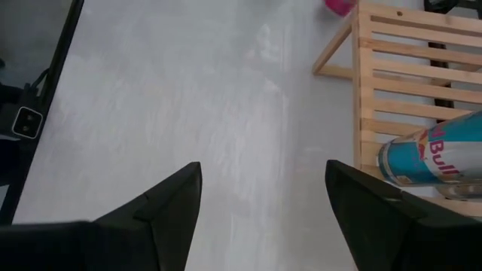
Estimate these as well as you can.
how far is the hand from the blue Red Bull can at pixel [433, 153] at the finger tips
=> Roughly 16.5 cm
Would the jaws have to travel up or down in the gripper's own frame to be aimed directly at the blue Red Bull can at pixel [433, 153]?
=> Down
